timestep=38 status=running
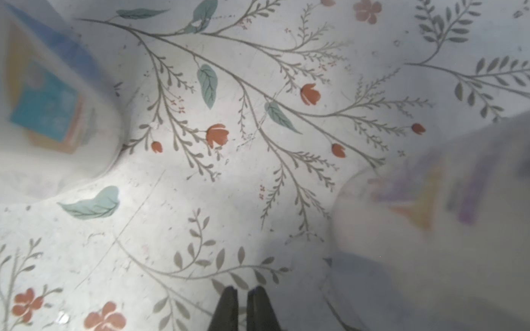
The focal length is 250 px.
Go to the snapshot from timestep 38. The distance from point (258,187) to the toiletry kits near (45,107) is 8.8 cm.
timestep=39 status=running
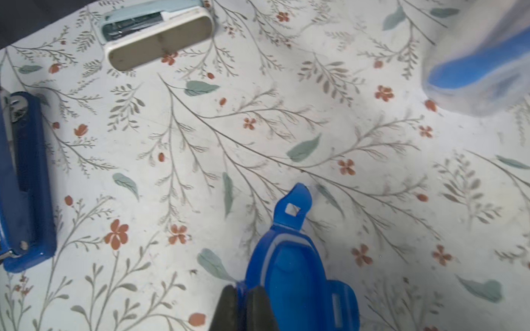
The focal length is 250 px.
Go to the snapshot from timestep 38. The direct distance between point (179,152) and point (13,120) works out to 6.7 cm.
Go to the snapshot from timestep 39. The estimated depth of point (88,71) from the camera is 23.6 cm.
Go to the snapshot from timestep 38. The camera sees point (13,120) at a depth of 6.3 cm.
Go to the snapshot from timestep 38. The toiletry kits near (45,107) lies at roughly 7.1 cm from the camera.
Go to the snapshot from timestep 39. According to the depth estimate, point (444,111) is 23.3 cm from the camera.
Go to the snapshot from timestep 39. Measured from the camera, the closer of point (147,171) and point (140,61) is point (147,171).
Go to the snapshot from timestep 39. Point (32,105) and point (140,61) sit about 10.2 cm from each other.
